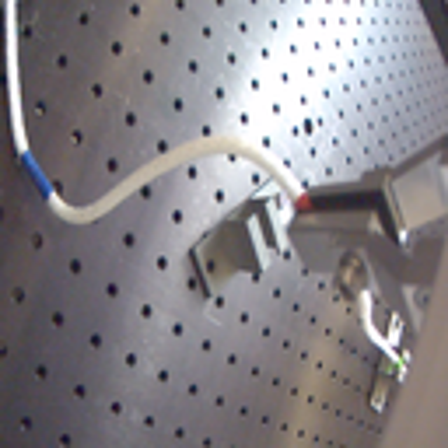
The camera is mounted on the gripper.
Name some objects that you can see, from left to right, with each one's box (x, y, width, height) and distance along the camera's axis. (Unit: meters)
- metal bracket: [189, 182, 101, 116], 0.239 m
- metal bracket: [371, 312, 35, 101], 0.385 m

